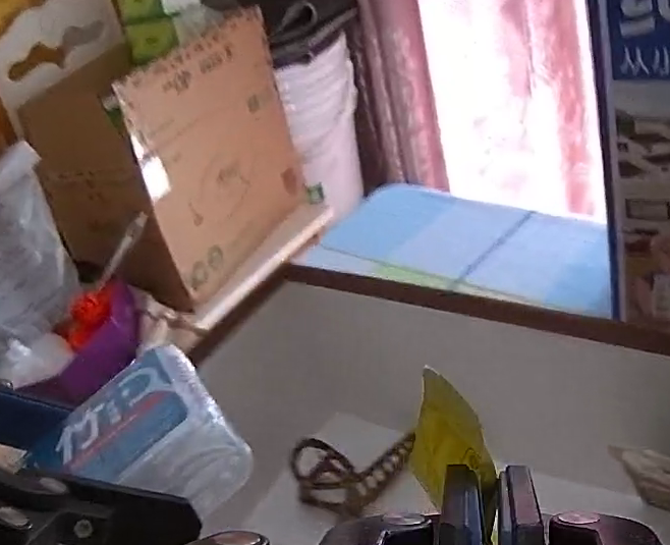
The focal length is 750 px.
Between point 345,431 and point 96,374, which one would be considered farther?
point 96,374

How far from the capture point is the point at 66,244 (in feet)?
4.23

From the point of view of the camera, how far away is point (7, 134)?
132.2 centimetres

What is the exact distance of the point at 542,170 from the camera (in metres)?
1.57

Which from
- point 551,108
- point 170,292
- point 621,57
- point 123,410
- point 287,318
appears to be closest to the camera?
point 123,410

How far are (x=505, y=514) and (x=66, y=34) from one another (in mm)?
1518

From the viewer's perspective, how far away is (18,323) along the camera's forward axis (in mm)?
1119

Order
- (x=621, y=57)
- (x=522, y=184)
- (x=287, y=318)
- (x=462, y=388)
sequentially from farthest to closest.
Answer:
1. (x=522, y=184)
2. (x=287, y=318)
3. (x=462, y=388)
4. (x=621, y=57)

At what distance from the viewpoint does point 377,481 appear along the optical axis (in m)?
0.42

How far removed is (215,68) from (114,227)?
1.023 ft

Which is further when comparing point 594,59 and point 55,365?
point 55,365

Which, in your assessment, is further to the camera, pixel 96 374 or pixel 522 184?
pixel 522 184

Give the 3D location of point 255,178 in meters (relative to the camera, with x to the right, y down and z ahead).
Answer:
(-0.148, -0.170, 1.383)

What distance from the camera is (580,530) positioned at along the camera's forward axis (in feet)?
0.31

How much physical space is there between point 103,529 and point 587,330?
232 mm

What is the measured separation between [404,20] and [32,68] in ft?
2.48

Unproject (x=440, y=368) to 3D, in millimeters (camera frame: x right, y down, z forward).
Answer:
(55, 50, 395)

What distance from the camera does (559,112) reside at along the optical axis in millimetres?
1478

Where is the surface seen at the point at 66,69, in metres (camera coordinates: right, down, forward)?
(-0.545, -0.397, 1.417)

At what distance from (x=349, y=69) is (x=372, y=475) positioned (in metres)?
1.25

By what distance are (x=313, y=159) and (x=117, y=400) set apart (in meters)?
1.36

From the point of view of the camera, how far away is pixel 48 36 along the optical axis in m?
1.38

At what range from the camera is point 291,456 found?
0.45 meters
